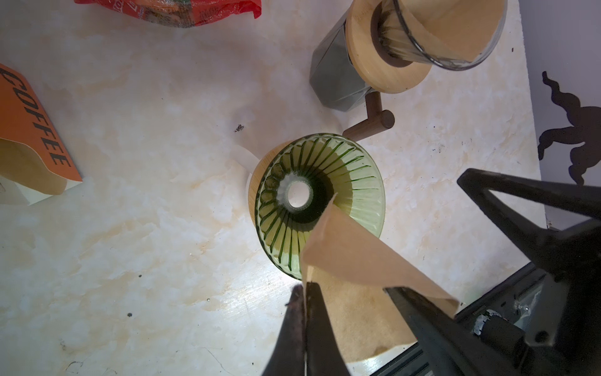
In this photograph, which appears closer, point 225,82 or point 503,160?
point 225,82

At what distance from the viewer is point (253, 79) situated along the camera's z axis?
0.267 meters

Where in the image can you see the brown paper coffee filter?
(354,257)

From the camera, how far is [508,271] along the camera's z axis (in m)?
0.434

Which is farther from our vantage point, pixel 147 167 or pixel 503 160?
pixel 503 160

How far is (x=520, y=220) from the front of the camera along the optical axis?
0.138 meters

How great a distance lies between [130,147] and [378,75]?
0.271m

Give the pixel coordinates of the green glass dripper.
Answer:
(357, 182)

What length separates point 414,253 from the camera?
0.359m

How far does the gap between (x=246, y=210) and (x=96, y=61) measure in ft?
0.710

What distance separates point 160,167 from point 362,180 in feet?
0.741

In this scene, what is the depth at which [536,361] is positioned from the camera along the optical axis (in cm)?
31.6

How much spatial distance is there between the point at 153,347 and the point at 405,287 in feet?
0.998

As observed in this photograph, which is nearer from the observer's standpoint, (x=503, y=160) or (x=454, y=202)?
(x=454, y=202)

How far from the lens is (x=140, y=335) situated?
0.804 ft

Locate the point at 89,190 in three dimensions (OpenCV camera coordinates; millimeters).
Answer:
(-229, 11, 224)

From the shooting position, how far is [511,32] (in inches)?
15.74

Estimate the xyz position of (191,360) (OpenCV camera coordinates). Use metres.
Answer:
(-0.141, 0.213, 0.263)

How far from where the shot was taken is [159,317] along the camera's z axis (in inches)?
9.84
